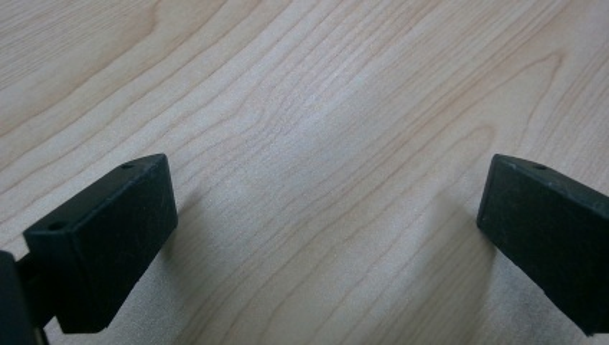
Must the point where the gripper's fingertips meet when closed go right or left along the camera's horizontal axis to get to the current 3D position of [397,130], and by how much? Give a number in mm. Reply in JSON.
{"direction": "right", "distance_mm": 22}

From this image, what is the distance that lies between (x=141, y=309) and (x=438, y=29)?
14.4 centimetres

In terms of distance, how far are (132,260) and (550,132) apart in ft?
0.439

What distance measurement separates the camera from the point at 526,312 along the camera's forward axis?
0.085 meters

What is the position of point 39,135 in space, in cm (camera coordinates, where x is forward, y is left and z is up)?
(10.5, 8.9, 1.2)

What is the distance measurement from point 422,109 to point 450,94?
1.3 centimetres

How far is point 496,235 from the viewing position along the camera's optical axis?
82 mm

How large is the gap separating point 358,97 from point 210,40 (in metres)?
0.062

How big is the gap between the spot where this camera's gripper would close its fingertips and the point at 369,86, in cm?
4.0

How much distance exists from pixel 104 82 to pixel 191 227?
6.7cm

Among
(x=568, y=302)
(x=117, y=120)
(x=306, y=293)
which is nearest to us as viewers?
(x=568, y=302)

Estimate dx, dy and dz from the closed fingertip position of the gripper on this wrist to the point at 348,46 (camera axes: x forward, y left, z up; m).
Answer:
(0.009, -0.007, 0.056)

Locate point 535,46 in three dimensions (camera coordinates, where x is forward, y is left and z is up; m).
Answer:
(0.123, -0.092, 0.050)

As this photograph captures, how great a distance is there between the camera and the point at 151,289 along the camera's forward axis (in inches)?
3.39

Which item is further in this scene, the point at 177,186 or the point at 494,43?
the point at 494,43

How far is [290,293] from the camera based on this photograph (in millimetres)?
87

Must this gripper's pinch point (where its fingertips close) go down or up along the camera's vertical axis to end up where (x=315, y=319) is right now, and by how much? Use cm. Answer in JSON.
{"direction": "down", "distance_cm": 3.3}

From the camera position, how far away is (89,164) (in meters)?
0.101

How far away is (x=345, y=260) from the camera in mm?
90

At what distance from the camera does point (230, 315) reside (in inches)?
3.31

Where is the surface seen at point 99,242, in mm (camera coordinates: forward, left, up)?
(57, 37, -13)

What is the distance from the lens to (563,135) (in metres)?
0.107

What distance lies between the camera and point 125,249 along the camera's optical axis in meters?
0.064

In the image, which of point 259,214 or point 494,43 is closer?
point 259,214

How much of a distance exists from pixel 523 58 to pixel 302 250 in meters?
0.113

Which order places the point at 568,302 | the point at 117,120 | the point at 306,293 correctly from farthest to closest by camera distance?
the point at 117,120
the point at 306,293
the point at 568,302

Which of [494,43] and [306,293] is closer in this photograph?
[306,293]
